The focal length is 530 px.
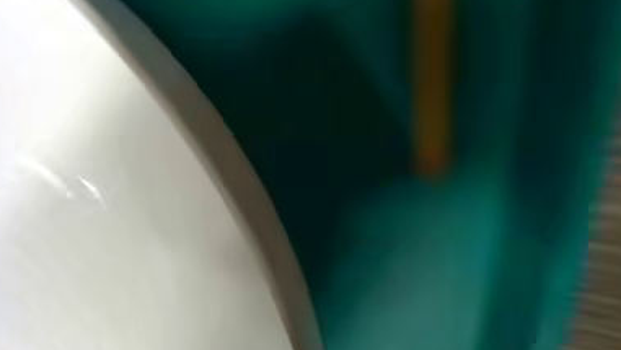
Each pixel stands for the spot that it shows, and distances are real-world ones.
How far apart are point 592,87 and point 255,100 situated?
0.07 metres

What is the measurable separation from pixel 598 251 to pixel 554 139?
0.03m

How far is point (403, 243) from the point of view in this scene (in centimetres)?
13.1

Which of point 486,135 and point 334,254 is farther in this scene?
point 334,254

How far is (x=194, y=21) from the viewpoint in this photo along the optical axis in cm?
12.9

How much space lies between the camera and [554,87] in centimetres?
11.1

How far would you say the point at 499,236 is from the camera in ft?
0.41

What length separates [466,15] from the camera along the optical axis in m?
0.11

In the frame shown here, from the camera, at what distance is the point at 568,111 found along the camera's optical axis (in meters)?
0.11

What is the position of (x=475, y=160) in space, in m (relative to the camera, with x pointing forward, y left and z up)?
(0.120, -0.037, 0.003)

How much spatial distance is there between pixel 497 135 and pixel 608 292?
48 mm

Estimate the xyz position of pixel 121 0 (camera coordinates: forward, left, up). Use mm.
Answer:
(132, 46, 42)

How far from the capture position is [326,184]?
132 millimetres

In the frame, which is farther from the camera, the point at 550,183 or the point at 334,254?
the point at 334,254

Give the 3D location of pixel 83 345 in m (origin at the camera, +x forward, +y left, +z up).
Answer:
(0.124, 0.054, -0.041)

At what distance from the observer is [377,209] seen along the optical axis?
0.428ft

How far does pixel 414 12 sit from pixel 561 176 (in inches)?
1.90

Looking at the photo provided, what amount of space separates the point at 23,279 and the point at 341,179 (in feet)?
0.26

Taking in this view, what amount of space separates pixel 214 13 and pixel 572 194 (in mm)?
92

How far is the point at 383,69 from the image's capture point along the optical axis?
11.9cm
